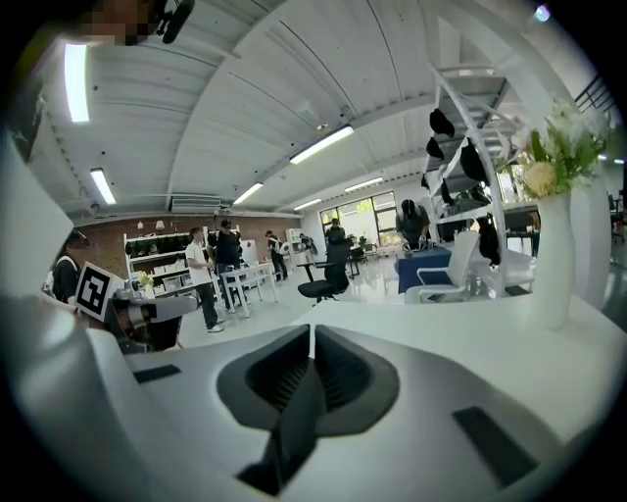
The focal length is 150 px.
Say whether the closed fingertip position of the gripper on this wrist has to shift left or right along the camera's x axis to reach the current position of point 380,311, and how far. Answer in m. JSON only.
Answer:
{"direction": "right", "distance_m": 0.212}

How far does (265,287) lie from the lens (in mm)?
4114

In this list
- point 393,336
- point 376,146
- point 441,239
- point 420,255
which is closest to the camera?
point 393,336

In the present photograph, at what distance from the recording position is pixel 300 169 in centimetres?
352.4

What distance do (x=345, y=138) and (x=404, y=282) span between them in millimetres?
2891

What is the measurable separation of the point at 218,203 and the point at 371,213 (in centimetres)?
482.0

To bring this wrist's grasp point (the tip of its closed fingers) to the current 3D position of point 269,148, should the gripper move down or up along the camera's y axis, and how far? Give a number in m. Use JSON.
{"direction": "up", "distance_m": 2.062}

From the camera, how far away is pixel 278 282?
175.51 inches

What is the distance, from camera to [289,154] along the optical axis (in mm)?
2802

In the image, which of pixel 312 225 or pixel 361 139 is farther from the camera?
pixel 312 225

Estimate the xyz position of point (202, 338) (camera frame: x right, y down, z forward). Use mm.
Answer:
(-1707, 1311, 1707)

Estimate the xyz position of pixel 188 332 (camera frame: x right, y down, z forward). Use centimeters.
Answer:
(-215.7, 137.9, 185.4)

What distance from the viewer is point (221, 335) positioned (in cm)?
179.7

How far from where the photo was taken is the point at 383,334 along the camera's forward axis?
31.4cm

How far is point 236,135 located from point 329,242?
7.737 feet

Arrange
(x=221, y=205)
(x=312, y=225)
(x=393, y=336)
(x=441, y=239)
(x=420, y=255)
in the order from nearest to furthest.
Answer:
(x=393, y=336)
(x=420, y=255)
(x=441, y=239)
(x=221, y=205)
(x=312, y=225)

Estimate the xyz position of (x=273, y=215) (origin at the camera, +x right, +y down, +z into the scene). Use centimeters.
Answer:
(-146.0, -126.9, 495.4)

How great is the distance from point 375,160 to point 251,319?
4798mm

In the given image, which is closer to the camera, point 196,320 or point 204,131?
point 204,131

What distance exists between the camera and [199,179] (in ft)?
8.906

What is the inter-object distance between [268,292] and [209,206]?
2.941 m

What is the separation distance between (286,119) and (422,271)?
276.1cm

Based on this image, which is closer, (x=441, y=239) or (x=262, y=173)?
(x=441, y=239)

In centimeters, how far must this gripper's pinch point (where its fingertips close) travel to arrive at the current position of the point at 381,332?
31.2

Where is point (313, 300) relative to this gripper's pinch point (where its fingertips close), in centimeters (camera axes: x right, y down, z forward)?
(-4.5, 88.0, 263.1)

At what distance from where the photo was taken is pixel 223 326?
2.094 m

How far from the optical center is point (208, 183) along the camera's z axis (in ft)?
9.843
